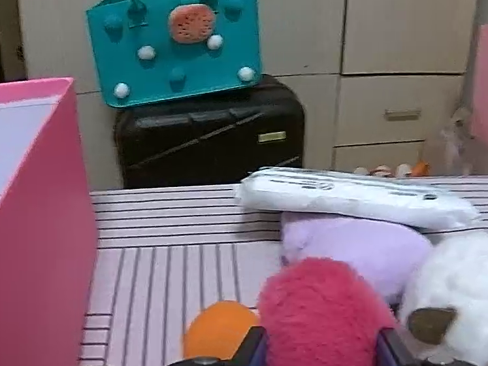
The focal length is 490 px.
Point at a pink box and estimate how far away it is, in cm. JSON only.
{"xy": [5, 246], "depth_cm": 14.3}
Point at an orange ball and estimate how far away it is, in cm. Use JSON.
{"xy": [217, 328], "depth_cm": 20.7}
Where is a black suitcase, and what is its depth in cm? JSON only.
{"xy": [210, 130], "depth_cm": 85.6}
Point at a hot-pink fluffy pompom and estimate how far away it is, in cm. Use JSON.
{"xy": [323, 332], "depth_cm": 13.9}
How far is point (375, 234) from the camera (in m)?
0.263
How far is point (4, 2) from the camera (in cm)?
84.8
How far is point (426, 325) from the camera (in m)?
0.197
